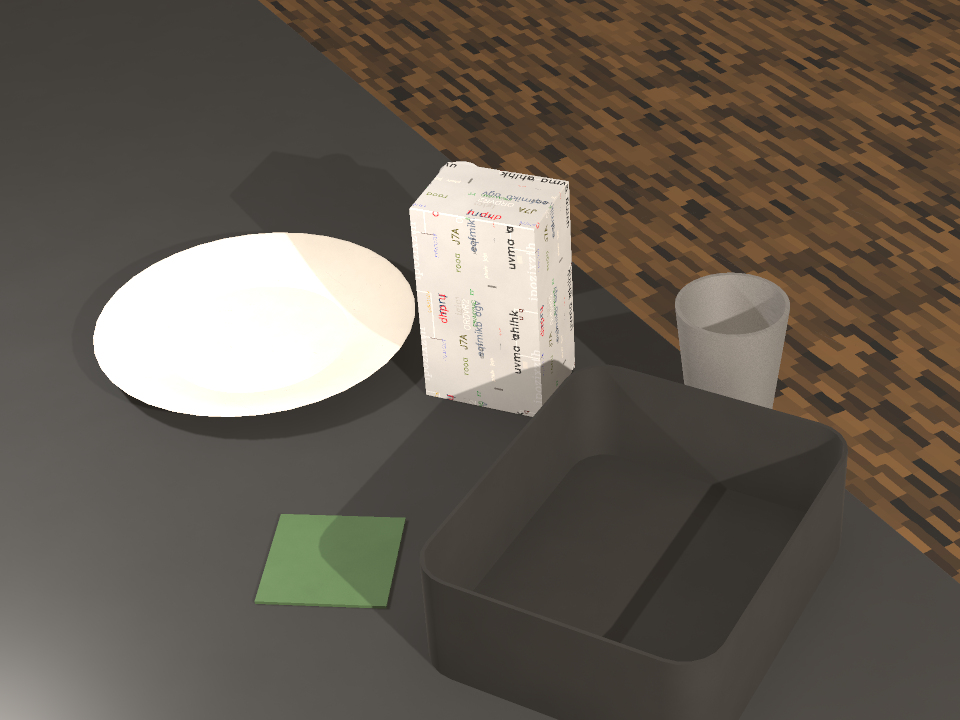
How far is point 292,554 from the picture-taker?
1231 mm

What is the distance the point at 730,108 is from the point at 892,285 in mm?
579

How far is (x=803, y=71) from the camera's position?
321.6cm

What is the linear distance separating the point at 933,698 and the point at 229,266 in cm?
68.2

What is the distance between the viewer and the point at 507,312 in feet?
4.241

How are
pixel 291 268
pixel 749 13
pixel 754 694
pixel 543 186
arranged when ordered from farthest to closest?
pixel 749 13 → pixel 291 268 → pixel 543 186 → pixel 754 694

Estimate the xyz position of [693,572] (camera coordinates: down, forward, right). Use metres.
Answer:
(0.137, 1.194, 0.138)

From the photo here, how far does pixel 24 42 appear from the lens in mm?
1894

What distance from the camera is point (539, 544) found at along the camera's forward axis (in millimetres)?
1224

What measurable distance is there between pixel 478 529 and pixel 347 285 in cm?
36.0

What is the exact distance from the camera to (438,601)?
1099 mm

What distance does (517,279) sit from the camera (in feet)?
4.174

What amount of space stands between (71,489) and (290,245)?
0.310 meters

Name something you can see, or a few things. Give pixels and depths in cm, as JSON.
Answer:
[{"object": "plate", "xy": [254, 324], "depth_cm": 145.0}, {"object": "box", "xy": [494, 287], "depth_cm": 128.4}]

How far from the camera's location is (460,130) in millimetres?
3115

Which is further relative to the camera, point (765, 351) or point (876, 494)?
point (876, 494)

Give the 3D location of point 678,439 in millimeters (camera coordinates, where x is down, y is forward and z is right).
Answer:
(54, 1257, 135)

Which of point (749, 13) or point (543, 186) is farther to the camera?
point (749, 13)
